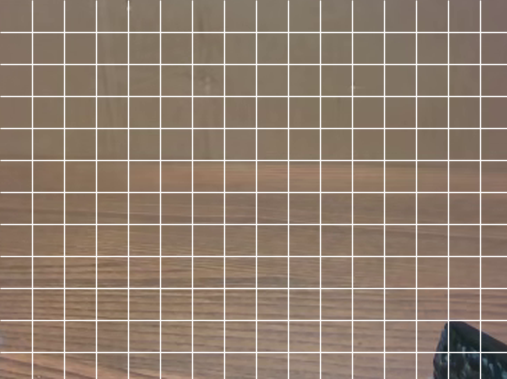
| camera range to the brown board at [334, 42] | 564 millimeters |
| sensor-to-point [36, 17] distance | 604 millimeters |
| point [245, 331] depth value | 354 millimeters |
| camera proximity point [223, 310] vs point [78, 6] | Point [223, 310] |
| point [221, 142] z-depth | 645 millimeters |
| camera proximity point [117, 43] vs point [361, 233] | Point [361, 233] |
